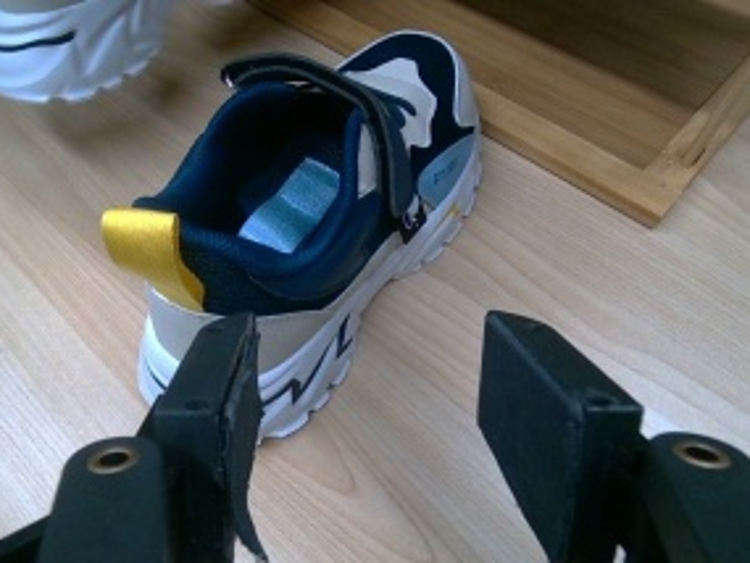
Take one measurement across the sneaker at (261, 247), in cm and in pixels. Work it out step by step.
Real span ≈ 21.3 cm
Edges: (145, 398), (428, 34)
Span in the image = √((428 - 145)² + (398 - 34)²) = 461 px
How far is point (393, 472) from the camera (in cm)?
22.7
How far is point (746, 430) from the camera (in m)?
0.22
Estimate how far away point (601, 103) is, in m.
0.31
